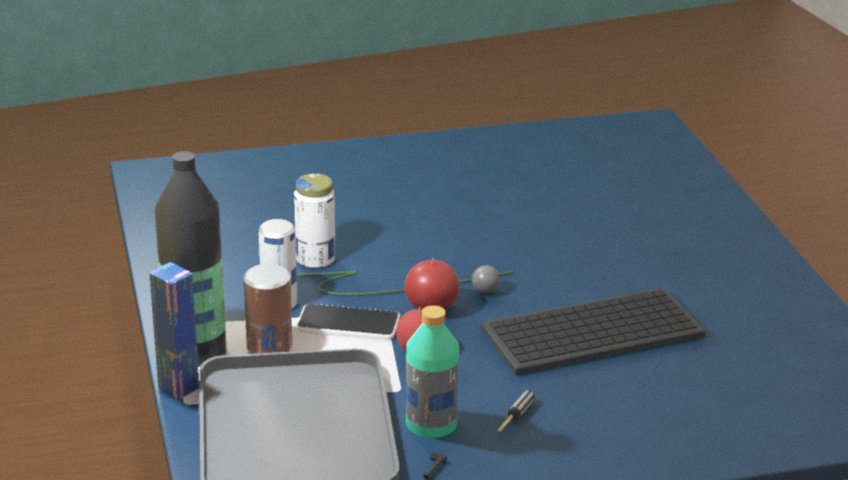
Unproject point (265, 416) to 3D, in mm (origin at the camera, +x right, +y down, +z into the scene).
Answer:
(-214, 238, 2302)

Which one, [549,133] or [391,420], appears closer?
[391,420]

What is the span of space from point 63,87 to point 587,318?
8.972 ft

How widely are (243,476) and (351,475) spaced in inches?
5.45

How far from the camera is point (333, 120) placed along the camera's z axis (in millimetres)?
4778

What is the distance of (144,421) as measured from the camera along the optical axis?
3501 millimetres

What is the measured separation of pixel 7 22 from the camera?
471.4cm

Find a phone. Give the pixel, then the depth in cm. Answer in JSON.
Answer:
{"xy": [348, 321], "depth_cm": 250.6}

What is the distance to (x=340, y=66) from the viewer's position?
511.1 cm

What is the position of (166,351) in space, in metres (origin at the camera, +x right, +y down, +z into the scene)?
(-0.350, 0.152, 2.316)

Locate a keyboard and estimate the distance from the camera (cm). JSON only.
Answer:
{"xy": [591, 330], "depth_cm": 248.1}

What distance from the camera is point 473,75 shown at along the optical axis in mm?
5064

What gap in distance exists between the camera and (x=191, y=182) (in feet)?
7.541

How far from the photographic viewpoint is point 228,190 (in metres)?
2.884

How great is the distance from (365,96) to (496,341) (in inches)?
100.23

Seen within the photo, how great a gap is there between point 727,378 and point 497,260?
17.81 inches

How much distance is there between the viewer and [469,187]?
2.904 meters

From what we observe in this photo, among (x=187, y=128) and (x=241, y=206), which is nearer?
(x=241, y=206)

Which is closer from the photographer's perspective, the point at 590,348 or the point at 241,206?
the point at 590,348
